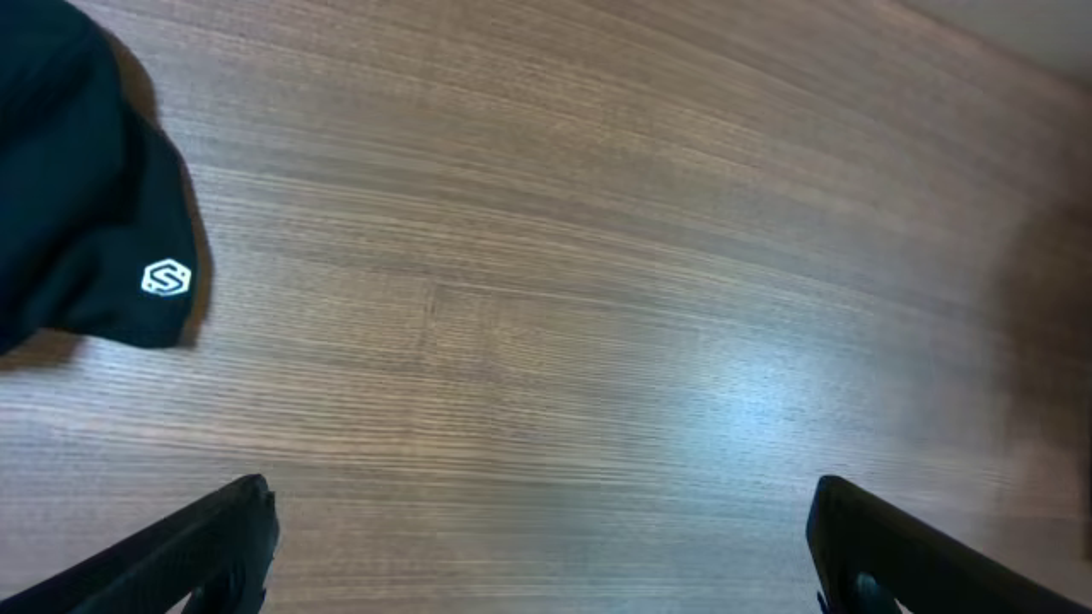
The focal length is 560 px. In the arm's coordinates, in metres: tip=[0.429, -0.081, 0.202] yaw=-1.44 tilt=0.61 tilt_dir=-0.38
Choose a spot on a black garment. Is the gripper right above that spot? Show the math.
Black garment: at (96, 232)
Going straight down, the gripper lands at: (417, 395)
Error right in the image ≈ -0.142 m
Error up in the image ≈ 0.074 m
Image right, in the arm's axes = (cos(yaw), sin(yaw)) = (cos(-1.44), sin(-1.44)) = (0.130, -0.991)
Image up, in the arm's axes = (-sin(yaw), cos(yaw)) = (0.991, 0.130)
Move = error right · image right + error up · image up = -0.142 · (0.130, -0.991) + 0.074 · (0.991, 0.130) = (0.055, 0.150) m
New position = tip + move = (0.429, -0.081) + (0.055, 0.150) = (0.484, 0.069) m
Distance to move = √(0.055² + 0.150²) = 0.160 m
Lined up (within 0.02 m)? 0.160 ≥ 0.02, so no
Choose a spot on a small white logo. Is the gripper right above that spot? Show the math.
Small white logo: at (168, 275)
Going straight down, the gripper lands at: (417, 395)
Error right in the image ≈ -0.114 m
Error up in the image ≈ 0.057 m
Image right, in the arm's axes = (cos(yaw), sin(yaw)) = (cos(-1.44), sin(-1.44)) = (0.130, -0.991)
Image up, in the arm's axes = (-sin(yaw), cos(yaw)) = (0.991, 0.130)
Move = error right · image right + error up · image up = -0.114 · (0.130, -0.991) + 0.057 · (0.991, 0.130) = (0.042, 0.120) m
New position = tip + move = (0.429, -0.081) + (0.042, 0.120) = (0.471, 0.039) m
Distance to move = √(0.042² + 0.120²) = 0.127 m
Lined up (within 0.02 m)? 0.127 ≥ 0.02, so no
